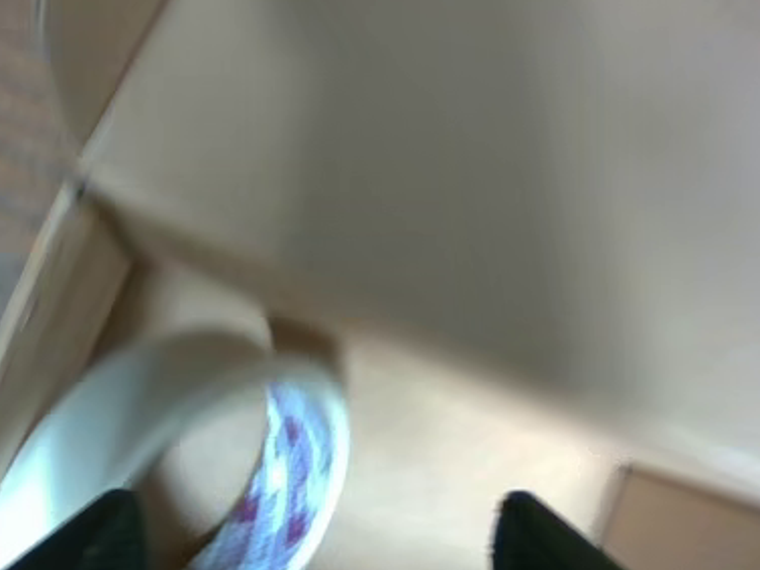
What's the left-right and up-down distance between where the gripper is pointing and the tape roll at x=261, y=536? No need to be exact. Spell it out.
Left: fifteen millimetres and down: eighty millimetres
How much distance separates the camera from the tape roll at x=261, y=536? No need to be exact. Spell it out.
One hundred ninety-six millimetres
